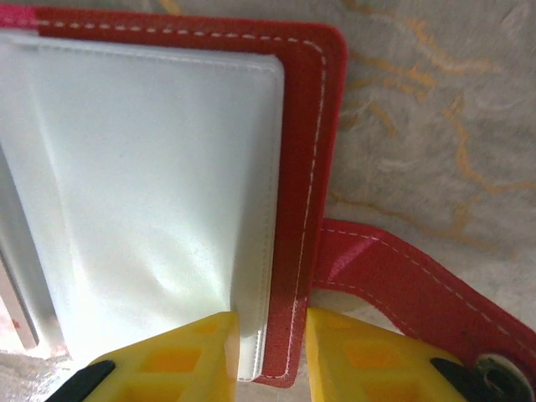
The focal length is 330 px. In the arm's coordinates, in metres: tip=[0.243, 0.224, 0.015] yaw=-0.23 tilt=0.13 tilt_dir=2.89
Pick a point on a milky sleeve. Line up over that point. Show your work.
Milky sleeve: pixel (150, 184)
Going straight down, the gripper lands at: (272, 325)
Error right in the picture ≈ -0.026 m
Error up in the picture ≈ 0.044 m
Picture right, in the arm's axes = (cos(yaw), sin(yaw)) = (cos(-0.23), sin(-0.23)) = (0.974, -0.228)
Picture up, in the arm's axes = (-sin(yaw), cos(yaw)) = (0.228, 0.974)
Move = error right · picture right + error up · picture up = -0.026 · (0.974, -0.228) + 0.044 · (0.228, 0.974) = (-0.015, 0.049) m
Target = tip + move = (0.243, 0.224) + (-0.015, 0.049) = (0.228, 0.273) m
Length of the move = √((-0.015)² + 0.049²) = 0.051 m
Already lined up (within 0.02 m)? 0.051 ≥ 0.02, so no
